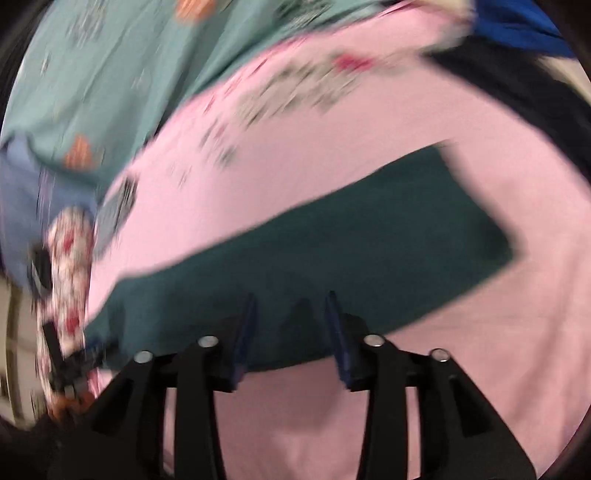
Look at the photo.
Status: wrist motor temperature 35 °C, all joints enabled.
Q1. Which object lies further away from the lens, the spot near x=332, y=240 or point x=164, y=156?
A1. point x=164, y=156

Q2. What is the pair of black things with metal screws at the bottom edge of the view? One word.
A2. Gripper

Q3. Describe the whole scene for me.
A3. A dark green piece of cloth lies across a pink fabric surface, with black gripper jaws reaching in from the bottom. Around it are other fabrics, including a pale teal printed one at the upper left and black and blue ones at the upper right.

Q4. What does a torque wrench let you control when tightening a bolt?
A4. How much torque is applied

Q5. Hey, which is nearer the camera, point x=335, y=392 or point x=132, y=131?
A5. point x=335, y=392

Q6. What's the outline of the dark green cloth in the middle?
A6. Long, roughly rectangular strip

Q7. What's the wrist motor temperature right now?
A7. 35 °C

